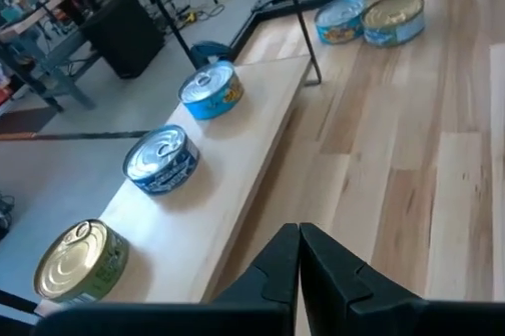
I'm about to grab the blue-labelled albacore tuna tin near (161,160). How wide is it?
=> Around 3.1 inches, I'd say.
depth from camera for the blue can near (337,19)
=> I'd estimate 19.8 inches.
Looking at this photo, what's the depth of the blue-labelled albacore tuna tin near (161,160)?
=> Close to 14.2 inches.
